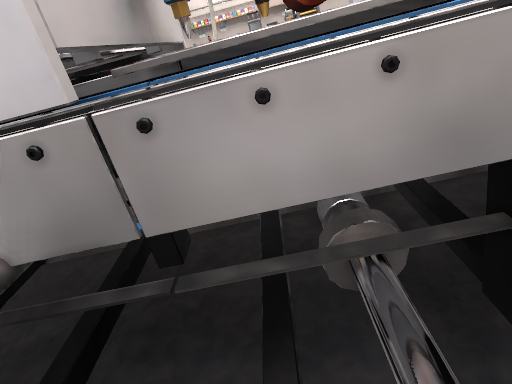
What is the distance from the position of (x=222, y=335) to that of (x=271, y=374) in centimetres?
36.8

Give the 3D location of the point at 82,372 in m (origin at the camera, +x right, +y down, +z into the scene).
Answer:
(-0.240, 0.250, 0.462)

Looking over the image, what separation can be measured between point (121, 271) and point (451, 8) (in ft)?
2.058

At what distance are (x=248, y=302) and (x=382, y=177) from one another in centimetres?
62.5

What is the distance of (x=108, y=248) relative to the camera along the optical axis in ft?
3.860

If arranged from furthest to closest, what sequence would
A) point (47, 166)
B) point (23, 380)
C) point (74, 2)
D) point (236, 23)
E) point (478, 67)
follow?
point (236, 23), point (23, 380), point (74, 2), point (47, 166), point (478, 67)

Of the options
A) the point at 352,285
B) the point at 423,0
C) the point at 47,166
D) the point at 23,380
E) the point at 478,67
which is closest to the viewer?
the point at 478,67

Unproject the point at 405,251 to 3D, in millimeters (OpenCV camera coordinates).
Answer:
(167, 67, 374)

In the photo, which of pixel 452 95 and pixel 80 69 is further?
pixel 80 69

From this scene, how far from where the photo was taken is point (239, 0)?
794.8 cm

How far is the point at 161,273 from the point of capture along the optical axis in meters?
0.972

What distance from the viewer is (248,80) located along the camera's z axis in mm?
196

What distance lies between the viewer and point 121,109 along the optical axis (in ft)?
0.668

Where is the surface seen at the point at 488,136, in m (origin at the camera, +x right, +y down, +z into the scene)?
(0.146, -0.035, 0.210)

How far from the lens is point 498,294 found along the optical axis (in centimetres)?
29.4

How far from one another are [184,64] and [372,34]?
32.8cm

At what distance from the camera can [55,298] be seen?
3.244ft

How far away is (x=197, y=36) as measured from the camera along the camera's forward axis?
832.8cm

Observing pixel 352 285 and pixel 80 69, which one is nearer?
pixel 352 285

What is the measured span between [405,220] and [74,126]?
889mm

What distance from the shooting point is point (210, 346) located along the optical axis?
689 mm

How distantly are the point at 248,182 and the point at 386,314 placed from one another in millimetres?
169

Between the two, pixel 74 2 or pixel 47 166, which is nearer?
pixel 47 166
